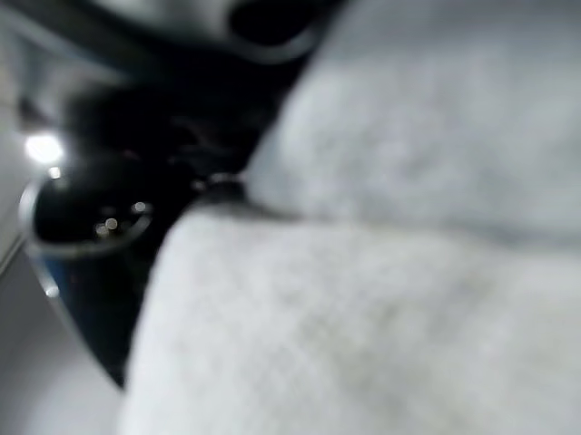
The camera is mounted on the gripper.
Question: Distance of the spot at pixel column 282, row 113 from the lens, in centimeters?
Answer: About 6.1 cm

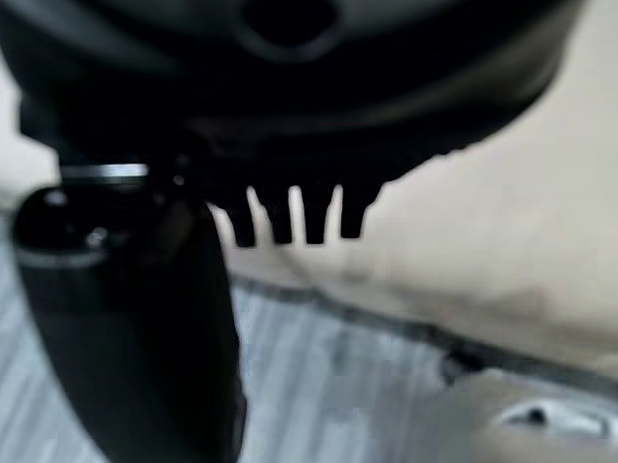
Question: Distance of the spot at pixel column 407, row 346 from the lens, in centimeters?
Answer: About 61.5 cm

